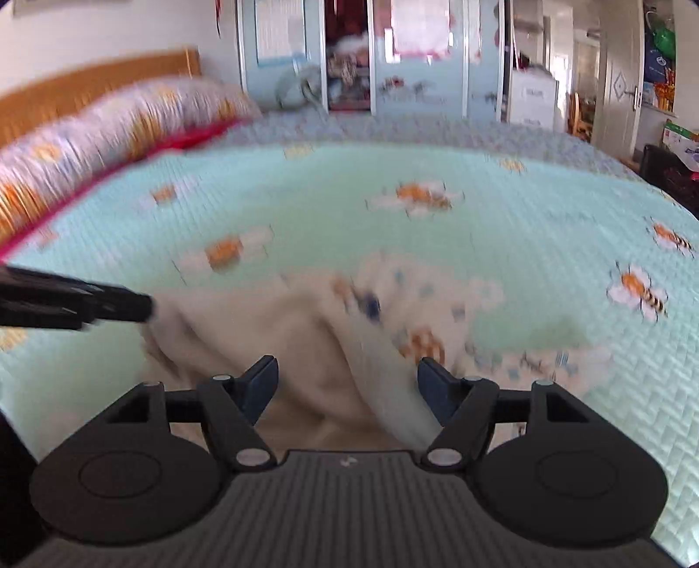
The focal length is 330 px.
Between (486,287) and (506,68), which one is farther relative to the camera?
(506,68)

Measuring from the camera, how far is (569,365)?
23.3cm

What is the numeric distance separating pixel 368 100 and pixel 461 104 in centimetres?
70.4

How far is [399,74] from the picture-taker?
1.946 meters

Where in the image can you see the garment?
[280, 350]

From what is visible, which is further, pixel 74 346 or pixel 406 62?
pixel 406 62

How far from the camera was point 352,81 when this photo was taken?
2116 millimetres

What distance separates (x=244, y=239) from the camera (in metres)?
0.441

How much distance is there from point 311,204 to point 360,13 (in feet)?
7.245

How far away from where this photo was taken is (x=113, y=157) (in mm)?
737

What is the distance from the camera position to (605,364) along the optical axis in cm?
22.5

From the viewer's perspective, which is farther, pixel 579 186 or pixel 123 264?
pixel 579 186

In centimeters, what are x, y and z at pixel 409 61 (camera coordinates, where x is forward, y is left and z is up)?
(187.2, -40.6, 156.6)

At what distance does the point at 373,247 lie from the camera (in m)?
0.400

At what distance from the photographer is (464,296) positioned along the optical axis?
317 mm

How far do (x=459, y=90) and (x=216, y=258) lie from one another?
224.1 centimetres

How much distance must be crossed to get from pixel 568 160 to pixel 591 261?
0.709 metres

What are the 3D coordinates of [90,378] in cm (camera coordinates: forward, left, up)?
(23.5, 25.8, -9.2)
